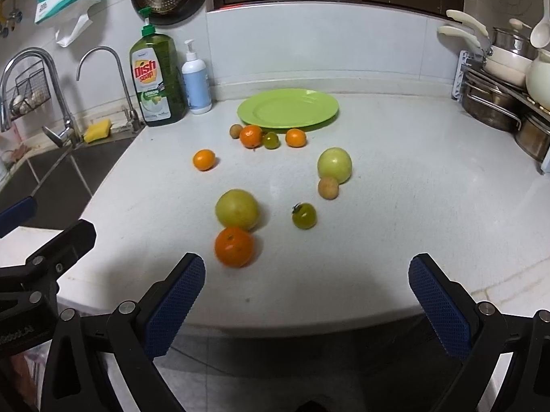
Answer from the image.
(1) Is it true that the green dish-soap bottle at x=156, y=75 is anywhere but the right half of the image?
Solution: yes
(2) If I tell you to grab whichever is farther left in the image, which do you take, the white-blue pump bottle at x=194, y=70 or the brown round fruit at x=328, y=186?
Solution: the white-blue pump bottle
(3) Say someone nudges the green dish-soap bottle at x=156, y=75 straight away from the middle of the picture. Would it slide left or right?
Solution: left
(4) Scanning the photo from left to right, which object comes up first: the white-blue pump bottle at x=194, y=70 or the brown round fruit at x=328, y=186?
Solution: the white-blue pump bottle
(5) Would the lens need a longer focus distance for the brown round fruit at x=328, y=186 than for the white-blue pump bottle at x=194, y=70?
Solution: no
